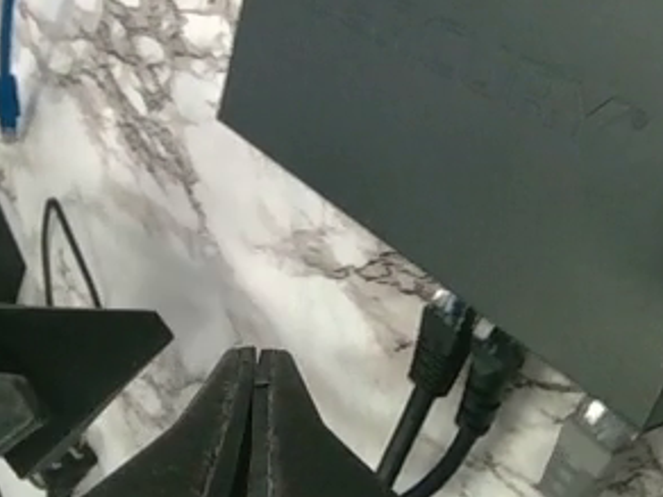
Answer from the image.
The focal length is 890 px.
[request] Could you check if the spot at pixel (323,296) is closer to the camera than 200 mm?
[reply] nope
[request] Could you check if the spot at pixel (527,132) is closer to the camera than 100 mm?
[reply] nope
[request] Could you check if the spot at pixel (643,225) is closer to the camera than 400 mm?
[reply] yep
